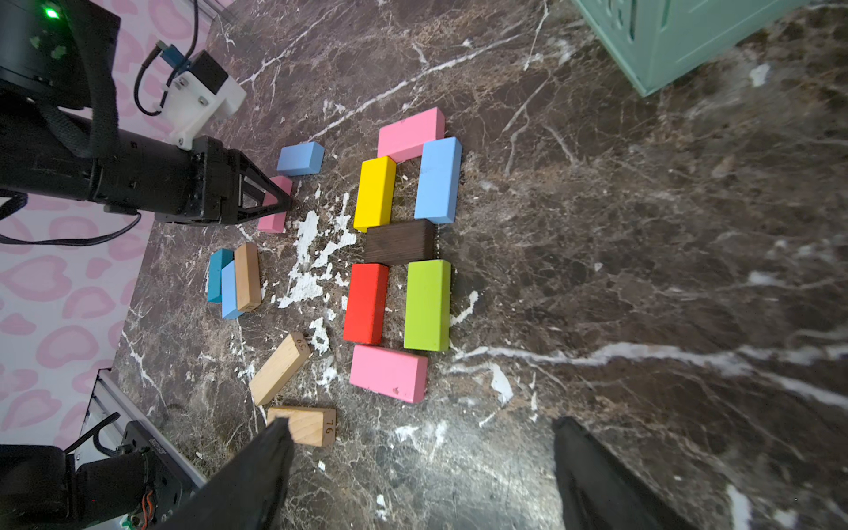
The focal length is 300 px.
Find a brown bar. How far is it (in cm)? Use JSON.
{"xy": [399, 244], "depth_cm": 23.8}
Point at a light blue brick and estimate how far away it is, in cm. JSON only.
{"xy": [443, 151], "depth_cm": 23.2}
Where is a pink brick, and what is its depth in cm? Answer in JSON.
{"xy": [390, 372], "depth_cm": 21.8}
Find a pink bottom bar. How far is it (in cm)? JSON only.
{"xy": [272, 223], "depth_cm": 33.8}
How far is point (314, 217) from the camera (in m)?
0.323
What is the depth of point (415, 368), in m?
0.208
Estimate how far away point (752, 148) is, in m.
0.151
